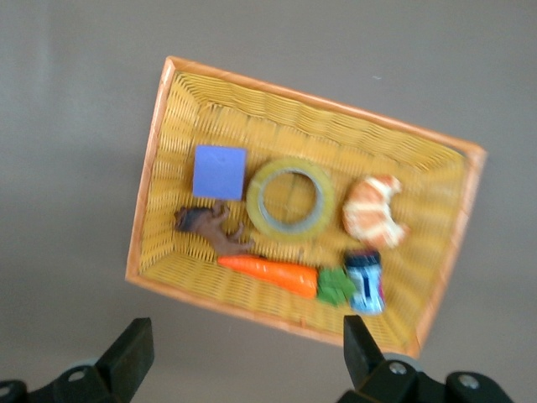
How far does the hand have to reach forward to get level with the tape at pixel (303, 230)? 29 centimeters
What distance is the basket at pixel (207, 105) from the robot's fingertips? 34 centimeters
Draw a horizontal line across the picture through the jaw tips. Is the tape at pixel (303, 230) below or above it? Above
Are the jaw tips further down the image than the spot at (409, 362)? No
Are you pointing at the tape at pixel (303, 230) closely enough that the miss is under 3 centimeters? No
